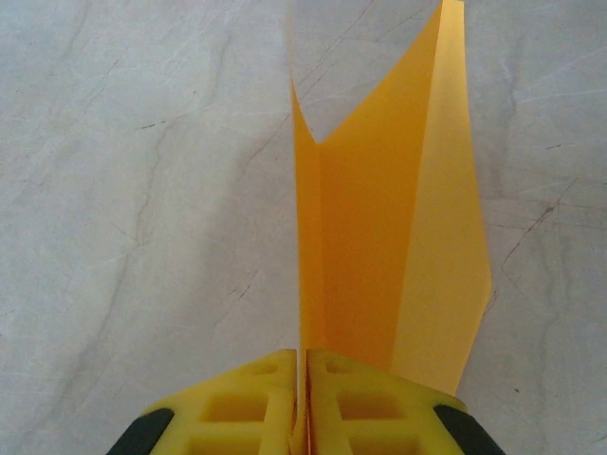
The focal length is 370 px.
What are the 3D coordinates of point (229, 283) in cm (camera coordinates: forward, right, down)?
(17.6, -3.2, 2.6)

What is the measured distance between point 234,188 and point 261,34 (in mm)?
83

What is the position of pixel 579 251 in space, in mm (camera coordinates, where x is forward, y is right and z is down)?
(126, 97, 8)

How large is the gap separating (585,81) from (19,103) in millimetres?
337

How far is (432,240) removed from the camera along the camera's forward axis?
143mm

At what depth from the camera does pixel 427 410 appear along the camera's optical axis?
0.203 feet

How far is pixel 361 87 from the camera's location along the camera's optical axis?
0.548 feet

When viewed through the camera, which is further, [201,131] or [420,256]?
[201,131]

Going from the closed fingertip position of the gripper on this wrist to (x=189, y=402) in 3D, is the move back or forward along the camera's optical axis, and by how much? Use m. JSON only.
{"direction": "back", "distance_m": 0.027}

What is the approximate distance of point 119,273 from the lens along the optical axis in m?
0.203

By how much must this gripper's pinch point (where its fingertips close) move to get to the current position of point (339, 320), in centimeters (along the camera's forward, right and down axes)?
(6.2, 1.6, 0.3)

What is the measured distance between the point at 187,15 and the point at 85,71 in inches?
3.27

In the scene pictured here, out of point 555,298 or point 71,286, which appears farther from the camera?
point 71,286

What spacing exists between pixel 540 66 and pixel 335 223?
9.9 cm

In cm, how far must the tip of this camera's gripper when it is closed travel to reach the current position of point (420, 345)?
6.5

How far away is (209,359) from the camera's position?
17.4 centimetres

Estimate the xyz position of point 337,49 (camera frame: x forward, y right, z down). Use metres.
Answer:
(0.175, 0.018, -0.085)

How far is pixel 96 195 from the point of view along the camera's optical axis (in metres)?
0.221

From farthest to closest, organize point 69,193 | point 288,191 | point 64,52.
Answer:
point 64,52, point 69,193, point 288,191

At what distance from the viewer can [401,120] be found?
156 millimetres

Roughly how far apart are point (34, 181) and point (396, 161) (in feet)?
0.772

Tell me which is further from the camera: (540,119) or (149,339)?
(149,339)

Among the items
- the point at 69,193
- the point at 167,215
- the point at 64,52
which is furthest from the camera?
the point at 64,52

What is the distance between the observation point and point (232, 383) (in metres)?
0.072

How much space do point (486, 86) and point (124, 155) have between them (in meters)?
0.190

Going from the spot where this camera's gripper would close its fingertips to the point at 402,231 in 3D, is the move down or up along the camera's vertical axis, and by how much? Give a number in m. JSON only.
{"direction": "up", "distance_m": 0.034}

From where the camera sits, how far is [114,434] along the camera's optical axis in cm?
18.7
